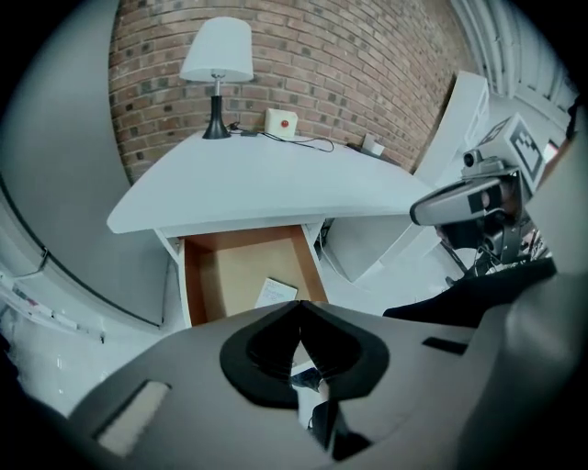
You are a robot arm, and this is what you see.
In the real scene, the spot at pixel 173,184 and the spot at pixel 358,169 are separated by 46 cm, point to point.
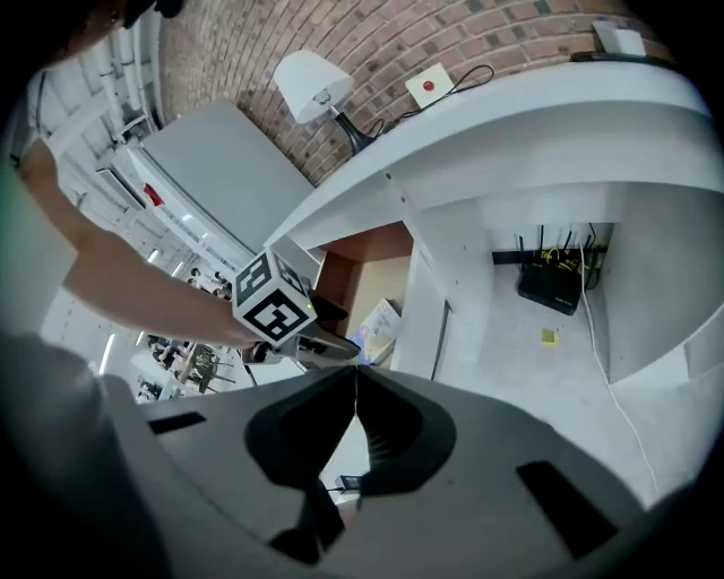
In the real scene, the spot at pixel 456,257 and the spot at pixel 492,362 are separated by 56 cm, point to point.
